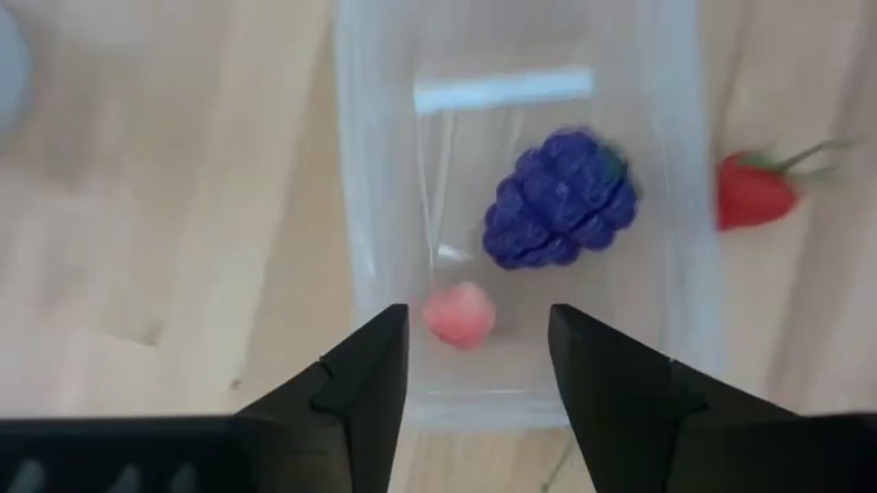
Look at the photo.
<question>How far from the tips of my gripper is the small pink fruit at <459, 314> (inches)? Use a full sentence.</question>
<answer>Right now, the small pink fruit at <459, 314> is 2.8 inches from the gripper tips.</answer>
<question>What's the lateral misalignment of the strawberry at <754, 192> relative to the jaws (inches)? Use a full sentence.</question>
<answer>To be in line with the strawberry at <754, 192>, the fingertips should slide 4.3 inches right.</answer>
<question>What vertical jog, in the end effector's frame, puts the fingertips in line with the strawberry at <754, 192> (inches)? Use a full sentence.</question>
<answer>In the eye-in-hand camera, the up/down gap between the gripper's aim and the strawberry at <754, 192> is 0.7 inches up.</answer>
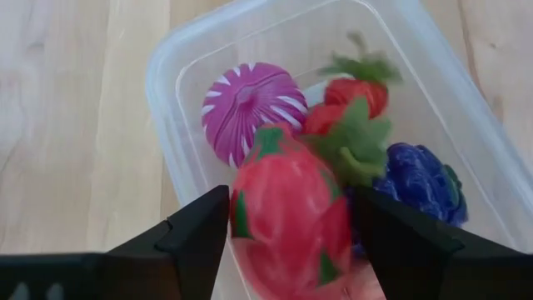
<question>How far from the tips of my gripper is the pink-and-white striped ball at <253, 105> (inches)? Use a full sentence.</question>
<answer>Right now, the pink-and-white striped ball at <253, 105> is 1.8 inches from the gripper tips.</answer>
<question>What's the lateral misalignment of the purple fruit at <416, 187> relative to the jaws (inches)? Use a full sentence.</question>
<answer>To be in line with the purple fruit at <416, 187>, the fingertips should slide 1.9 inches right.</answer>
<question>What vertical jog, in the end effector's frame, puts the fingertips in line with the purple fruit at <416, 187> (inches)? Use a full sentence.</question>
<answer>In the eye-in-hand camera, the up/down gap between the gripper's aim and the purple fruit at <416, 187> is 0.2 inches up.</answer>
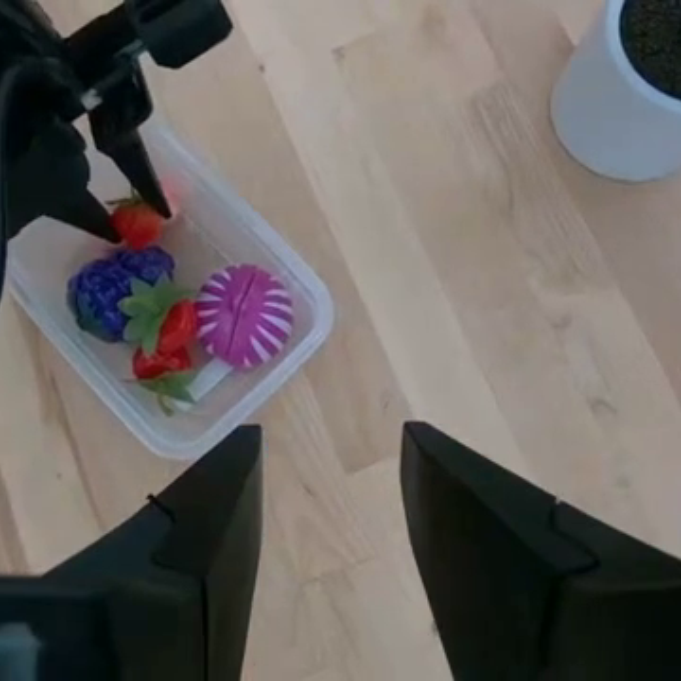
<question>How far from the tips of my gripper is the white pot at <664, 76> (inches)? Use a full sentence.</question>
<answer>Right now, the white pot at <664, 76> is 12.0 inches from the gripper tips.</answer>
